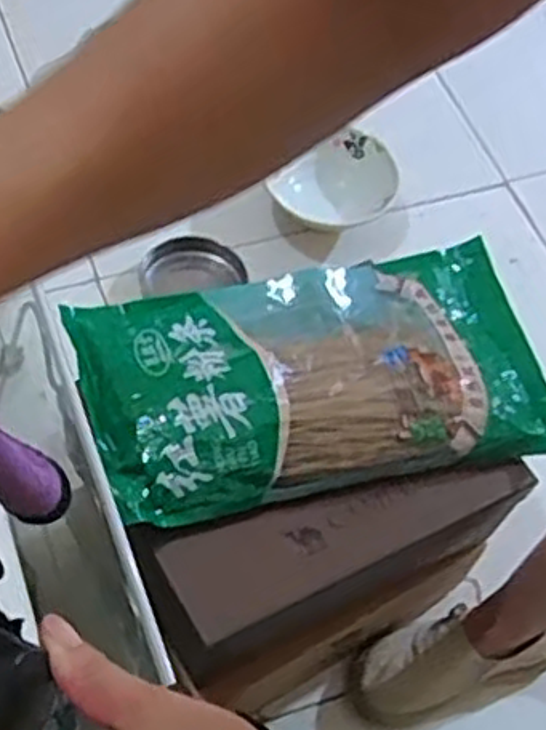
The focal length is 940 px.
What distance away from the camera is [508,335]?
0.820m

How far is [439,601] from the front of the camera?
920 mm

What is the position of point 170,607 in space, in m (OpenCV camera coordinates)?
(-0.075, 0.179, 0.669)

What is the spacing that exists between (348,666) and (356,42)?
0.699 metres

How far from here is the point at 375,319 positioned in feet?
2.671

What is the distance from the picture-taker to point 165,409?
726 millimetres

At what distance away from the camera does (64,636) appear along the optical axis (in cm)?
30.3

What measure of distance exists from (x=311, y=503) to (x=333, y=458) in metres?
0.041

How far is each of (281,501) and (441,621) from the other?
25.7 cm

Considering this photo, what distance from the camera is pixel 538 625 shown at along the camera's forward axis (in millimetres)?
829

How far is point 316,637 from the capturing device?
2.628 ft

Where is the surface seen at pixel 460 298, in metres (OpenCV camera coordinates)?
(0.158, -0.052, 0.835)

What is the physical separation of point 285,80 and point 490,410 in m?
0.515

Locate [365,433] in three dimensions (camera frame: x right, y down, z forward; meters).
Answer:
(0.071, 0.056, 0.740)

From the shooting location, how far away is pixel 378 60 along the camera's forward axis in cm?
31.0

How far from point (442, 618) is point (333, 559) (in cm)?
24.7

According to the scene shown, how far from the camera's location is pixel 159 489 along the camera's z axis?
698 millimetres
